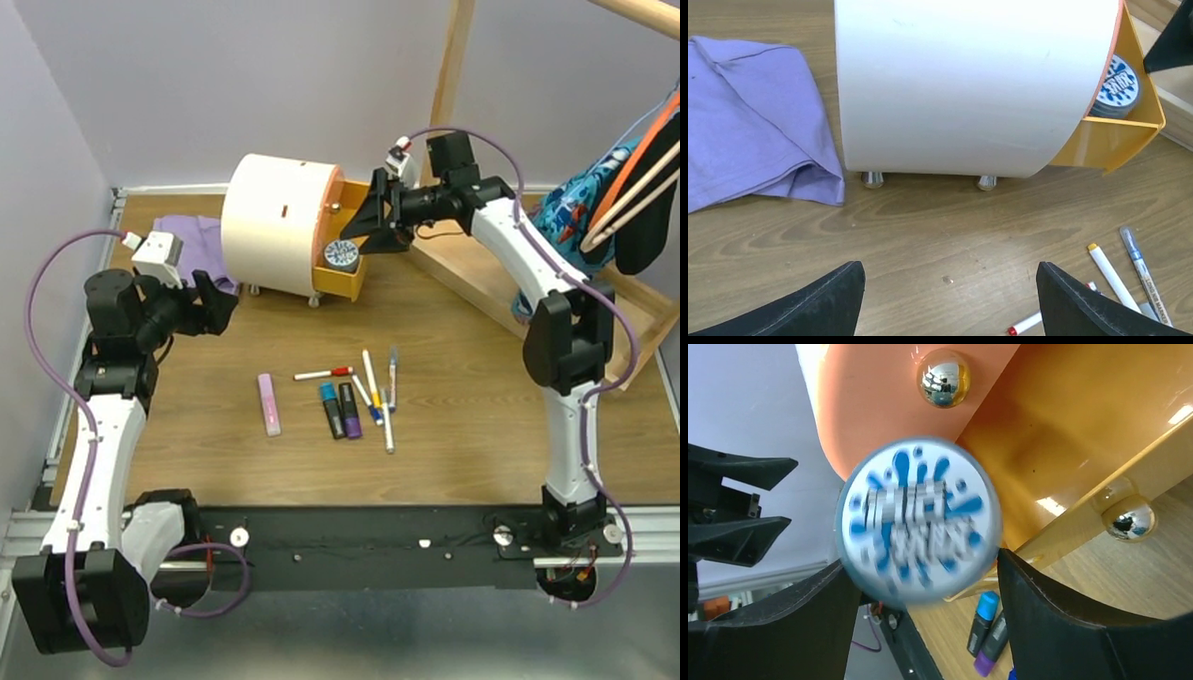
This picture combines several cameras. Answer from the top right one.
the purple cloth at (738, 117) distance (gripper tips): 0.309 m
